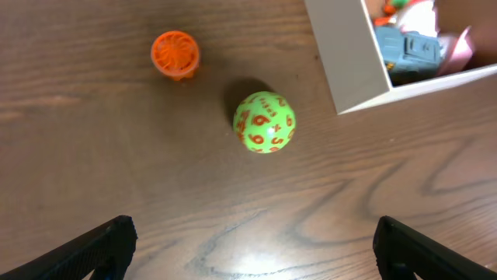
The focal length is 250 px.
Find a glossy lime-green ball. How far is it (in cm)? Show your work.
Location: (265, 116)
Edges: (247, 97), (281, 147)
Size in the image = √((281 - 247)² + (147 - 97)²) = 60 px
Physical size ≈ 6.2 cm
Depth = focal length × physical size / size in the image = 250 × 6.2 / 60 = 25.8 cm
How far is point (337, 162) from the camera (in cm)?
31.6
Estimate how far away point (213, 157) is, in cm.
29.9
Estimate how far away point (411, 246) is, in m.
0.073
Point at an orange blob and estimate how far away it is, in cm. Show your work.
Location: (175, 51)
Edges: (154, 42), (198, 66)
Size in the image = √((198 - 154)² + (66 - 42)²) = 50 px
Physical size ≈ 5.5 cm
Depth = focal length × physical size / size in the image = 250 × 5.5 / 50 = 27.5 cm
